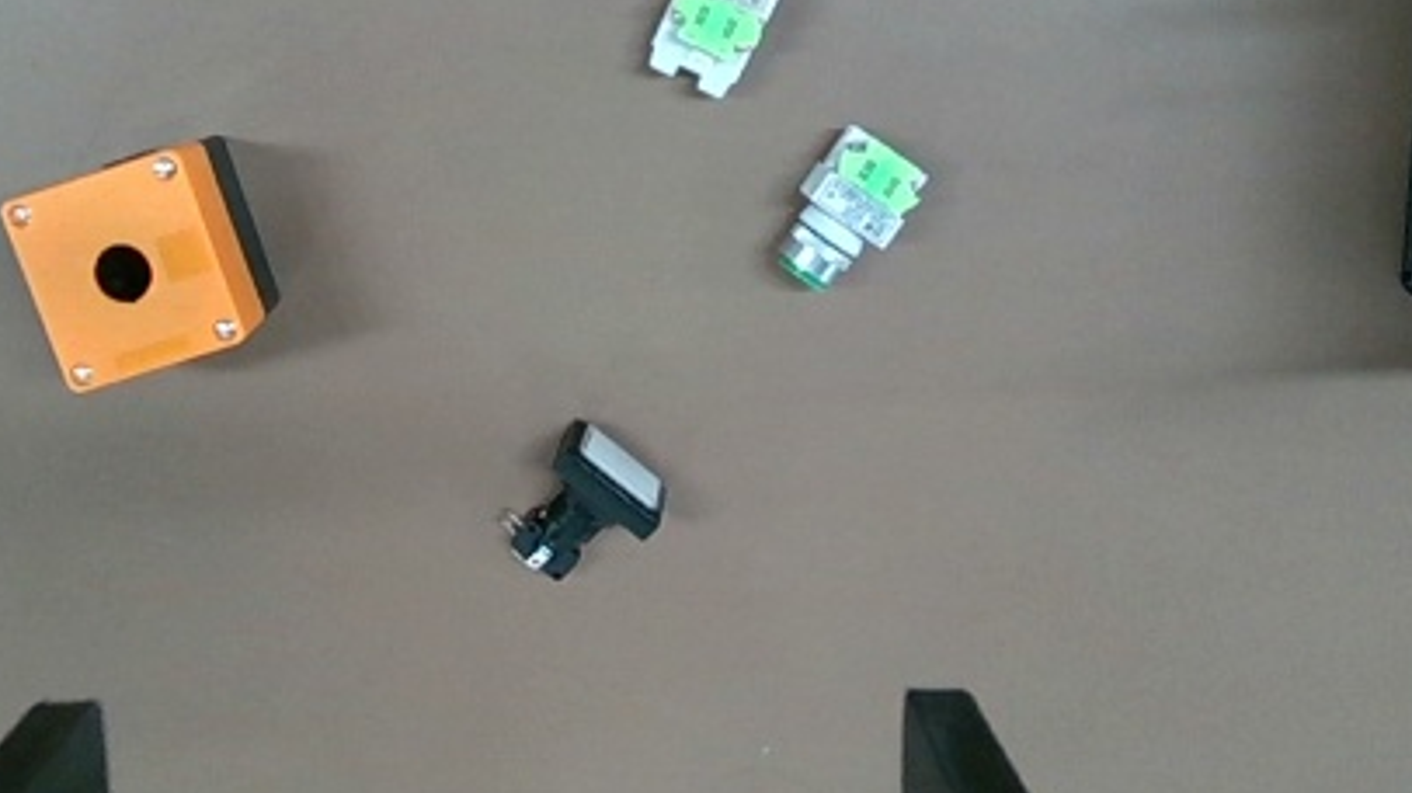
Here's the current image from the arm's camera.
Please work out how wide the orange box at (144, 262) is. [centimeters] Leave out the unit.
8.6
